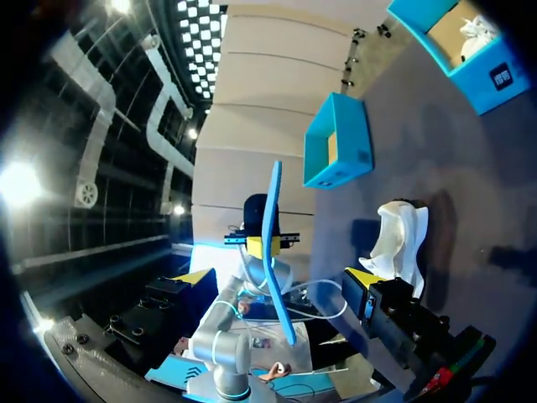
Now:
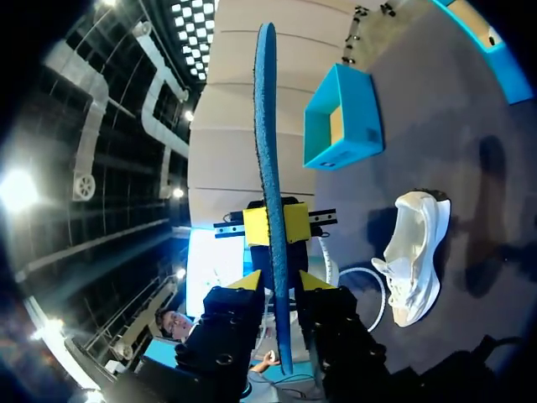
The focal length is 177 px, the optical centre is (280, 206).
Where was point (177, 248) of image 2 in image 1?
[176, 265]
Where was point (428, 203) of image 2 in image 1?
[406, 210]
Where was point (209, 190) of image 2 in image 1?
[213, 207]
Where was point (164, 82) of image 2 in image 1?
[170, 98]
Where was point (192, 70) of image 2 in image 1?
[197, 88]
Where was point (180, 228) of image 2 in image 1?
[180, 245]
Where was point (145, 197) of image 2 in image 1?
[146, 212]
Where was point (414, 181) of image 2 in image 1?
[397, 194]
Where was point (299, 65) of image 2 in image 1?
[300, 88]
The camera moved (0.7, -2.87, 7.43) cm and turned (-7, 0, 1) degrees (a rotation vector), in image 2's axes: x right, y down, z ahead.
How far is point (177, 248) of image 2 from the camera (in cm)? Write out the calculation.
Same point in image 1: (176, 265)
Lens distortion: too large to triangulate
Depth by eye ≈ 548.0 cm
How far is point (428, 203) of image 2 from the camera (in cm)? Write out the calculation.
Same point in image 1: (406, 210)
Lens distortion: too large to triangulate
Depth by eye ≈ 22.5 cm
